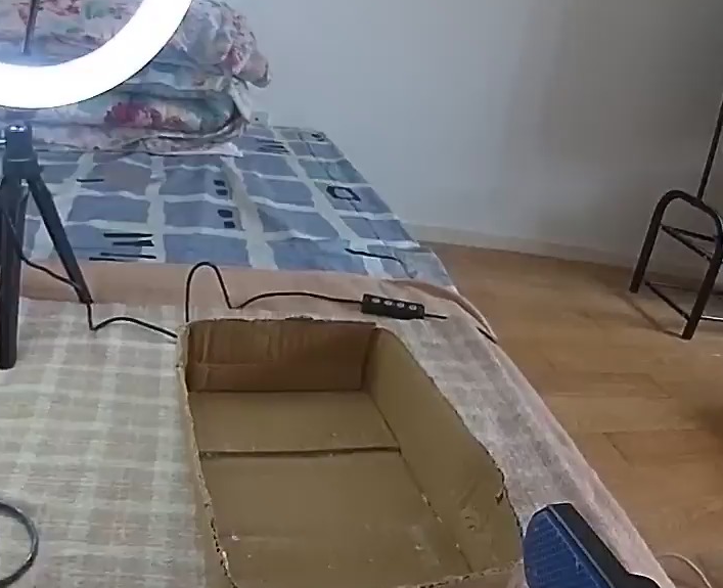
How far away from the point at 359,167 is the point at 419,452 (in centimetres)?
148.9

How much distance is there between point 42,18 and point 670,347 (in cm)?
175.2

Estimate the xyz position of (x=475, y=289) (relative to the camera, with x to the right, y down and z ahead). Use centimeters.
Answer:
(31.6, -1.3, 173.0)

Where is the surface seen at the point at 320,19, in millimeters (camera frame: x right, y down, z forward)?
(-93, -762, 1635)

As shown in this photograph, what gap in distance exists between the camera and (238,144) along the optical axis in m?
1.413

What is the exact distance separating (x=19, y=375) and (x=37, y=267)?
0.698ft

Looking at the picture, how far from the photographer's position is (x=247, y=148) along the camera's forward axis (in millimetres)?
1384

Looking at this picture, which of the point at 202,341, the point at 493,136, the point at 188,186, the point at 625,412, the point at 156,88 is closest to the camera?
the point at 202,341

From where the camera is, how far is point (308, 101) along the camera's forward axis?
173.3 centimetres

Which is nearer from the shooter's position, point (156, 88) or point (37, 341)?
point (37, 341)

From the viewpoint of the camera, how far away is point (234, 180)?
1.120m

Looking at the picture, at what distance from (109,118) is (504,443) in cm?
102.2

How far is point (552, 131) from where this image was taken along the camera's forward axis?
1.939 m

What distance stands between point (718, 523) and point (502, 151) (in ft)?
4.271

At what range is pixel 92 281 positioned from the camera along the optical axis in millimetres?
625

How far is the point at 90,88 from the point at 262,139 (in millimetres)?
1083

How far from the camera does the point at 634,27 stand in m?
1.831

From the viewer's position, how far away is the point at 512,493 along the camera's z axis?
0.450 m

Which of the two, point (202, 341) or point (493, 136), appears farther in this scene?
point (493, 136)

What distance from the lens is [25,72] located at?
42.8 centimetres

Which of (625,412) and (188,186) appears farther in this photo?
(625,412)

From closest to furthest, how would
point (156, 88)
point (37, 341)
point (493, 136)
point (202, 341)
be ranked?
point (202, 341) < point (37, 341) < point (156, 88) < point (493, 136)

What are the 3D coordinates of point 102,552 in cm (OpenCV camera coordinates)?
(-14.7, 15.1, 32.1)
